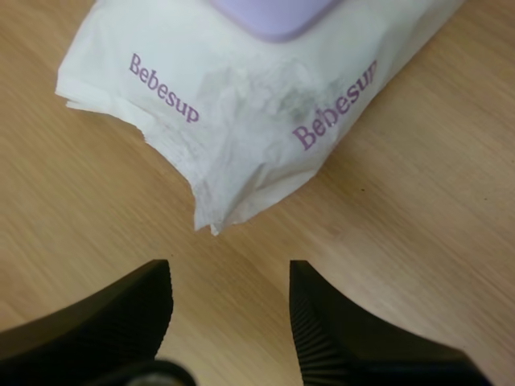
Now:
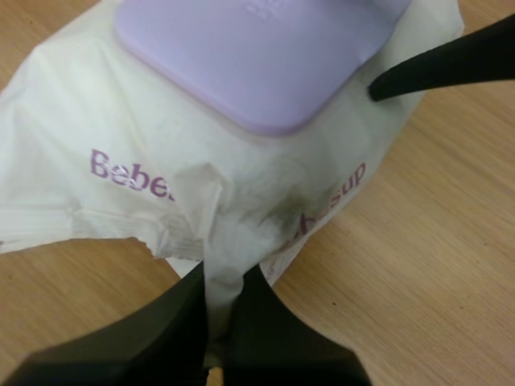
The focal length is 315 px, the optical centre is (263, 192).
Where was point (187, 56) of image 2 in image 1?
out of view
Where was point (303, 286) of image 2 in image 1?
[337, 175]
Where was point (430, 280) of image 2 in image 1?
[457, 175]
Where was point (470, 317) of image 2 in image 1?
[493, 207]
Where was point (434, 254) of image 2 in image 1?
[465, 153]
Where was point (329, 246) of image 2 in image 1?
[362, 144]
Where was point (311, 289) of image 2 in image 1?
[344, 178]
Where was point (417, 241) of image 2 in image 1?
[449, 141]
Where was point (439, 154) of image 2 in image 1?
[489, 59]
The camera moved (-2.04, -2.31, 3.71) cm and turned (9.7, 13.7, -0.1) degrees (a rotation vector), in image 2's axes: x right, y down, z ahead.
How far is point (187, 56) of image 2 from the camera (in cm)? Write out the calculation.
In image 1: out of view, so can't triangulate
Estimated depth ≈ 8.8 cm
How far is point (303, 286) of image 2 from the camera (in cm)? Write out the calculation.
In image 1: (337, 175)
Lens distortion: small
Without the rotation = (337, 175) rotated by (-9.7, -13.7, 0.1) degrees = (260, 229)
Disparity in y = 229 - 286 = -57 px
Pixels from centre = 229 - 192 = 37 px
Depth = (focal length · move down - pixels from centre · move ahead) / disparity = (315 · (-2.31) - 37 · 3.71) / (-57) = (-727.65 - 137.27) / (-57) = -864.92 / (-57) = 15.2 cm
